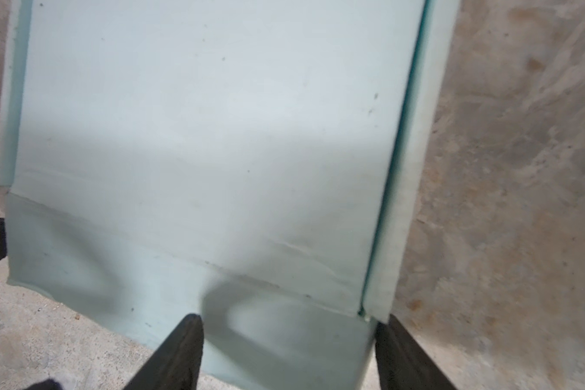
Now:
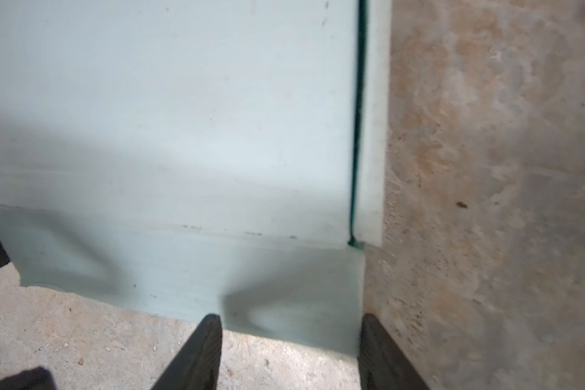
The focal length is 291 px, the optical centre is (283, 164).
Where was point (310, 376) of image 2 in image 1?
hidden
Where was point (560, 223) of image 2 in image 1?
[489, 144]
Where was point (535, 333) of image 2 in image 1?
[470, 242]
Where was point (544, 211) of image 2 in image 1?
[475, 135]
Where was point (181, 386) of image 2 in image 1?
on the gripper
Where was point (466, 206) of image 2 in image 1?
hidden
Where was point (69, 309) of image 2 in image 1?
hidden
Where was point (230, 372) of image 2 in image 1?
hidden
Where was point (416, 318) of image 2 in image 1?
hidden
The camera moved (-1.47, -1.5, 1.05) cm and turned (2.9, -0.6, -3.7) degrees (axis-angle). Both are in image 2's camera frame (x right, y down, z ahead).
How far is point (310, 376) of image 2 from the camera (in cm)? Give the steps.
Match in image 1: hidden, so can't triangulate
Depth ~ 11.8 cm
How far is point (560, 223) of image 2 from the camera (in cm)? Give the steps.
Match in image 1: (489, 144)
Lens distortion: small
With the camera's turn undone = (489, 144) rotated by (-2.9, 0.6, 3.7) degrees = (494, 172)
Parallax in x = 494 - 560 = -66 px
Pixels from centre = 494 - 283 = 211 px
Depth = (focal length * move right - pixels from centre * move ahead) / parallax = (291 * (-1.47) - 211 * 1.05) / (-66) = (-427.77 - 221.55) / (-66) = -649.32 / (-66) = 9.8 cm
